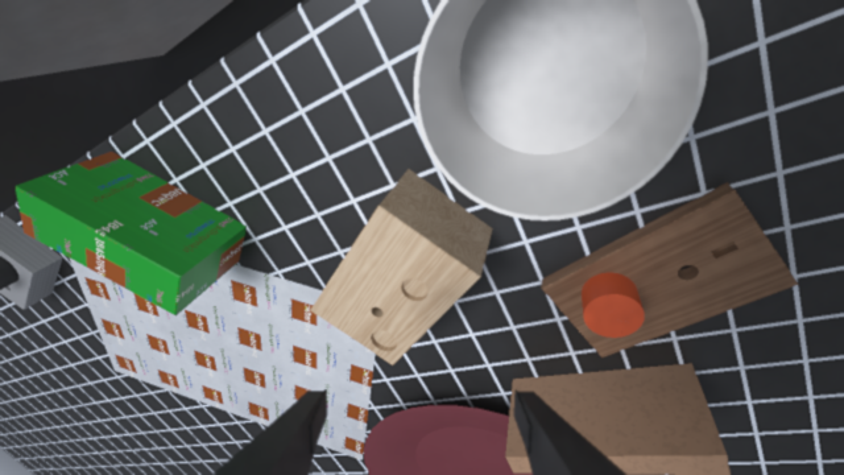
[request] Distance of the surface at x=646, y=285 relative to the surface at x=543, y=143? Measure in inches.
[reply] 4
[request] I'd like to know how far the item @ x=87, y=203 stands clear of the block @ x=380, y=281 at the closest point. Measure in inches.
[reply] 3
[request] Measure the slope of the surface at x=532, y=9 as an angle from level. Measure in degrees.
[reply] 0
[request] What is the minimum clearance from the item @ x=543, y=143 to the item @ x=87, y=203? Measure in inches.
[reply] 7
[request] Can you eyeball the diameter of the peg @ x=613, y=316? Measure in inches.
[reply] 1
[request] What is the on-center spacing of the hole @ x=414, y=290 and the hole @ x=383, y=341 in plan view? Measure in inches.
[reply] 2
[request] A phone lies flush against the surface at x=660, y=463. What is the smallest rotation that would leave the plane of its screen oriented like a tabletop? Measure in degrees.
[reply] 2
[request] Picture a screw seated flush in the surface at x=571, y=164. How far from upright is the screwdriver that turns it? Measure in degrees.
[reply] 85
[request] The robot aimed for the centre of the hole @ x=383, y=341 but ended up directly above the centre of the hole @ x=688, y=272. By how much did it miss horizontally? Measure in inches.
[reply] 7
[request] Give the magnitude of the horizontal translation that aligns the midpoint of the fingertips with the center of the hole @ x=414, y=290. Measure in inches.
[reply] 1
